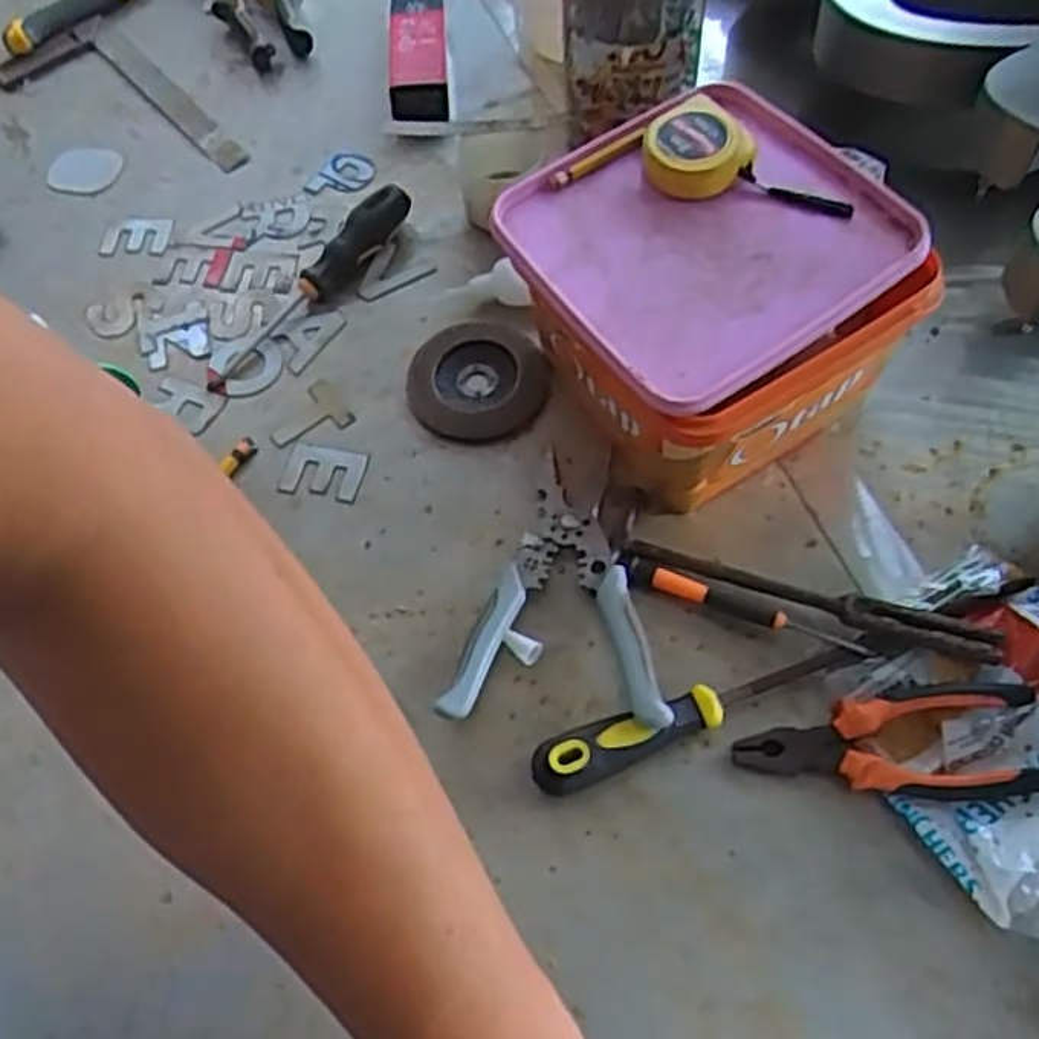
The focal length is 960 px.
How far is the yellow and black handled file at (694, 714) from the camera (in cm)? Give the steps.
Opposite edges: (535, 784), (849, 650)
Physical size across the view ≈ 18.9 cm
Apparent size = √((849 - 535)² + (784 - 650)²) = 341 px
Distance = focal length × physical size / apparent size = 960 × 18.9 / 341 = 53.2 cm
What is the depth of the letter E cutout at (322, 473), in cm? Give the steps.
Opposite edges: (284, 466), (363, 480)
Physical size across the view ≈ 5.3 cm
Apparent size = √((363 - 284)² + (480 - 466)²) = 80 px
Distance = focal length × physical size / apparent size = 960 × 5.3 / 80 = 63.6 cm
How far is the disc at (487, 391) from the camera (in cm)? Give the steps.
Opposite edges: (406, 382), (551, 382)
Physical size across the view ≈ 9.9 cm
Apparent size = 551 - 406 = 145 px
Distance = focal length × physical size / apparent size = 960 × 9.9 / 145 = 65.5 cm
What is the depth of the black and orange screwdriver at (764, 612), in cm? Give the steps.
Opposite edges: (628, 569), (869, 648)
Physical size across the view ≈ 14.8 cm
Apparent size = √((869 - 628)² + (648 - 569)²) = 254 px
Distance = focal length × physical size / apparent size = 960 × 14.8 / 254 = 55.9 cm
